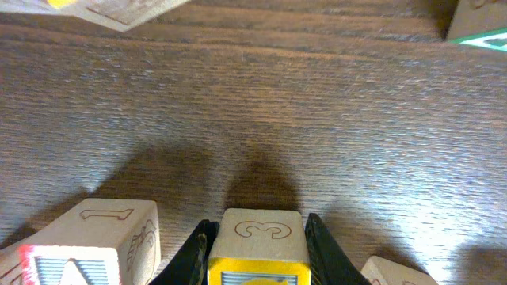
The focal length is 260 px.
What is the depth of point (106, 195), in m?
0.105
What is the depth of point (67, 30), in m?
0.090
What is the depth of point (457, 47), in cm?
8.7
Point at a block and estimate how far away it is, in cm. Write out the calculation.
Pixel: (259, 249)
Opposite edges: (212, 247), (306, 247)
Size in the image = 306 - 212 = 94 px
Real size ≈ 2.7 cm
Distance = focal length * real size / size in the image = 260 * 2.7 / 94 = 7.5 cm
